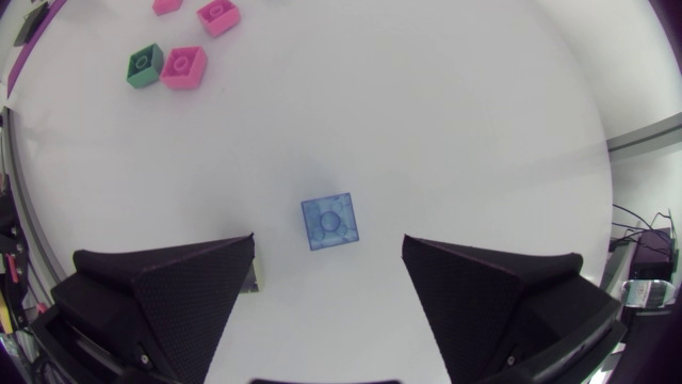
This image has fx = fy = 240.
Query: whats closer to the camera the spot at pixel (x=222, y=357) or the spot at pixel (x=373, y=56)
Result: spot at pixel (x=222, y=357)
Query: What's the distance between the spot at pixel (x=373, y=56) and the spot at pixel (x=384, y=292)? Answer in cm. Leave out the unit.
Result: 19.8
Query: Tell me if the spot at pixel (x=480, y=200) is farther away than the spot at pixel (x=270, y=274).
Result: Yes.
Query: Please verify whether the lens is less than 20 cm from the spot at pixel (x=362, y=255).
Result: Yes.
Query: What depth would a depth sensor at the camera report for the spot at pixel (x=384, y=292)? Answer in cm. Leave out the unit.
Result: 16.8
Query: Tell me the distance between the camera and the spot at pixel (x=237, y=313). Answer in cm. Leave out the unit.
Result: 15.3
